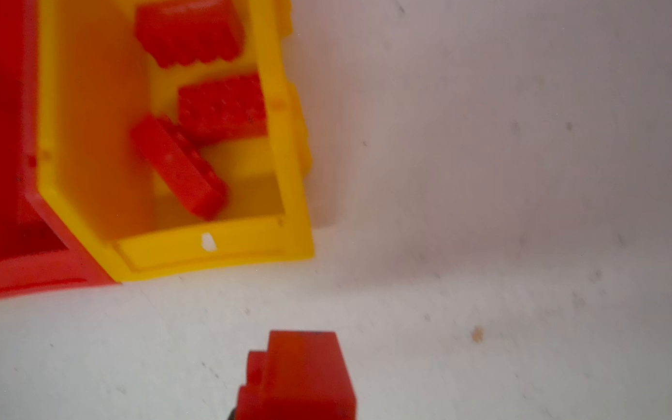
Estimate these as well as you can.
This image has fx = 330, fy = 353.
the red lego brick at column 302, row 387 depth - 6.5 cm.
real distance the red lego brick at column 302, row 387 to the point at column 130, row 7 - 24.3 cm.
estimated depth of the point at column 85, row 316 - 20.3 cm.
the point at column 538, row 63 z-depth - 21.3 cm.
